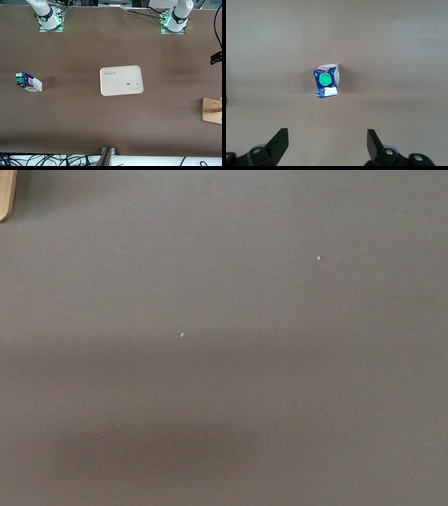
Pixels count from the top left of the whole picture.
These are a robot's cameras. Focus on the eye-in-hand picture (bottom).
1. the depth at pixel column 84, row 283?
approx. 50.0 cm
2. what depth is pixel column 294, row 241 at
approx. 51.5 cm
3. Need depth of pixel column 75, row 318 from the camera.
approx. 50.5 cm
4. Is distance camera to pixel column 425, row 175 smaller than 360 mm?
no
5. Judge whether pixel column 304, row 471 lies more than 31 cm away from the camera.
yes
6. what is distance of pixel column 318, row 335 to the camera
approx. 53.2 cm
